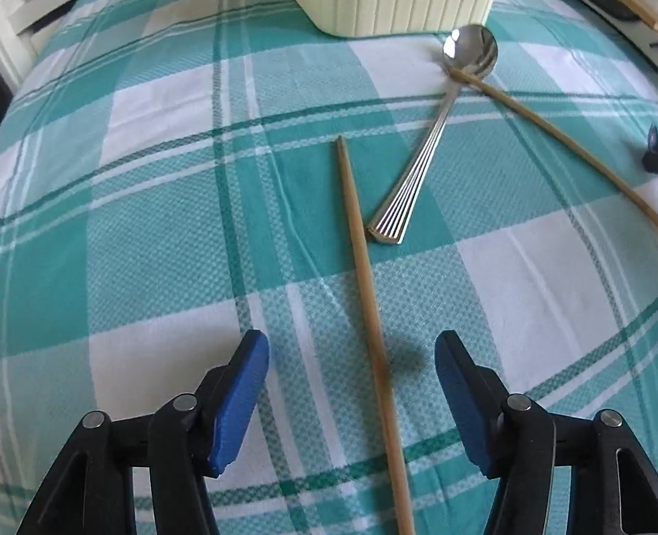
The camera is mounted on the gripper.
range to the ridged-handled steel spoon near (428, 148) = 16.5 centimeters
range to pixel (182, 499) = 4.9 centimeters
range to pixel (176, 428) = 6.8 centimeters
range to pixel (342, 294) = 13.5 centimeters
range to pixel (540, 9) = 27.3 centimeters
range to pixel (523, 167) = 16.2 centimeters
